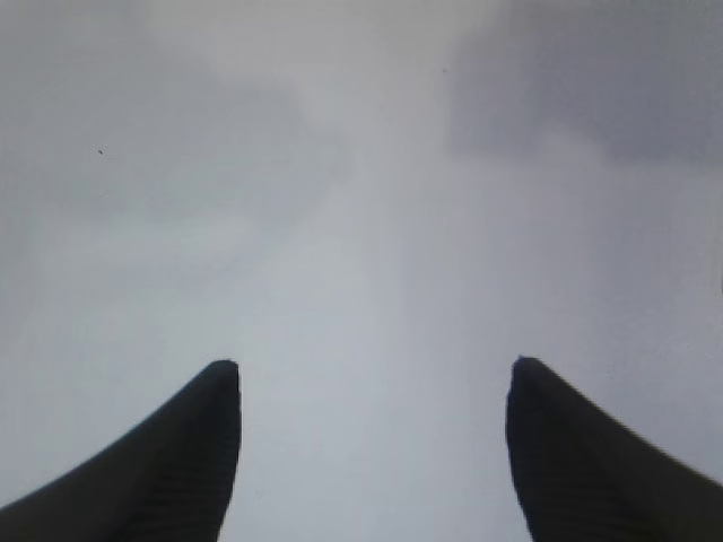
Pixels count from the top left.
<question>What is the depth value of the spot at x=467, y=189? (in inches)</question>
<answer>Roughly 9.7 inches.</answer>
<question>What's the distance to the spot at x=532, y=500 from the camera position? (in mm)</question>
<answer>Roughly 105 millimeters.</answer>
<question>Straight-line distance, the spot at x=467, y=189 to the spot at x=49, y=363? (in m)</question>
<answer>Roughly 0.228 meters.</answer>
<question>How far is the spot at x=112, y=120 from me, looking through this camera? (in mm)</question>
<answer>Roughly 264 millimeters.</answer>
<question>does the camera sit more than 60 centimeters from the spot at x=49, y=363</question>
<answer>No.</answer>
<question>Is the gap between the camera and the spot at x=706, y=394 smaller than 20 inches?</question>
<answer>Yes.</answer>
